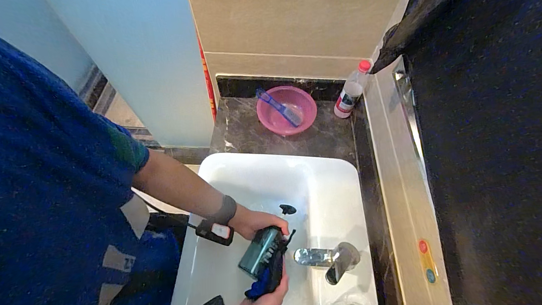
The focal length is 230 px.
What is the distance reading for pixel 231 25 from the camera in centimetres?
66.1

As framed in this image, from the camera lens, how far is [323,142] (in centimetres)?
80.7

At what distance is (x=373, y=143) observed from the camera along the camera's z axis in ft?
2.300

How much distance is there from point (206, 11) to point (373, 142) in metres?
0.608

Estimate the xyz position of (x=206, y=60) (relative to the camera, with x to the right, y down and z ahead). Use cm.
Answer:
(-21.3, -30.5, 76.6)

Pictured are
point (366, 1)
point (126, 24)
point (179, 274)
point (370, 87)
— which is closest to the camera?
point (179, 274)

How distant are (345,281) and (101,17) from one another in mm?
1057

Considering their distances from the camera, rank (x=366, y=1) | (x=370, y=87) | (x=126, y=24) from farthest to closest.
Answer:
(x=126, y=24)
(x=370, y=87)
(x=366, y=1)

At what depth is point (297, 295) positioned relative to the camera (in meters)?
0.564

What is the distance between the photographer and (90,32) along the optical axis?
2.649 ft

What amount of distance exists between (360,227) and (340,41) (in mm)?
526

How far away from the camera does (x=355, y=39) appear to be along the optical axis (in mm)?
679

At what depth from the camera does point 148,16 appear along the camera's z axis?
77.2 cm

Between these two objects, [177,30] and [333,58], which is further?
[177,30]

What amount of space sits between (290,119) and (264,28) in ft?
0.948

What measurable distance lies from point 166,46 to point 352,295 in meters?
0.993

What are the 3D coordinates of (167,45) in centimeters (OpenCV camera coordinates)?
(-39.4, -40.8, 87.6)

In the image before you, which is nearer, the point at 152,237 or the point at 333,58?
the point at 152,237

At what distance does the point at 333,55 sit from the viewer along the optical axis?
28.65 inches

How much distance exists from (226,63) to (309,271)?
662mm

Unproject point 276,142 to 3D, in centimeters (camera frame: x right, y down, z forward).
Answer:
(1.9, -3.5, 79.5)

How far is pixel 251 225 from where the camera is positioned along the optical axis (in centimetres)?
50.6

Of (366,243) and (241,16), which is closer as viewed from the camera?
(366,243)
